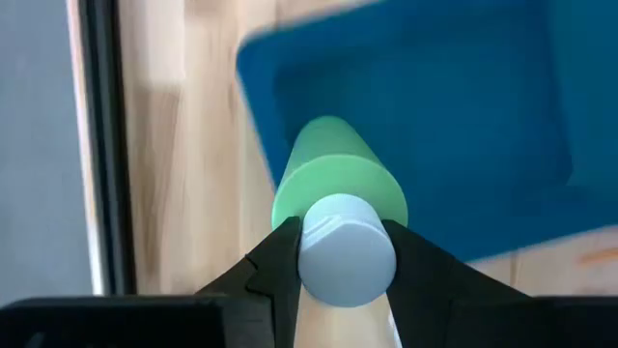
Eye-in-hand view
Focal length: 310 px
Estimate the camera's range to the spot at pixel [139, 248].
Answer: approximately 28.8 centimetres
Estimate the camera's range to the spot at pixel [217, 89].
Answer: approximately 26.5 centimetres
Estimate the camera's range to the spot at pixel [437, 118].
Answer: approximately 26.4 centimetres
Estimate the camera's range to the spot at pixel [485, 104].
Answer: approximately 26.2 centimetres
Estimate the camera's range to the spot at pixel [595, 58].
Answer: approximately 22.3 centimetres
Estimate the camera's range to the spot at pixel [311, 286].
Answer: approximately 8.6 centimetres
